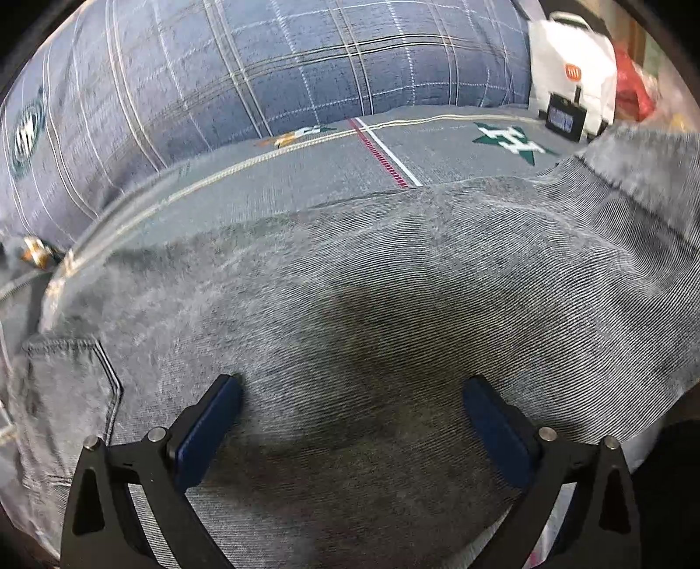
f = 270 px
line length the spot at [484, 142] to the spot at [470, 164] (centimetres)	6
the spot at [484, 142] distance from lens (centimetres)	20
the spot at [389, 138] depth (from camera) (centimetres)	22
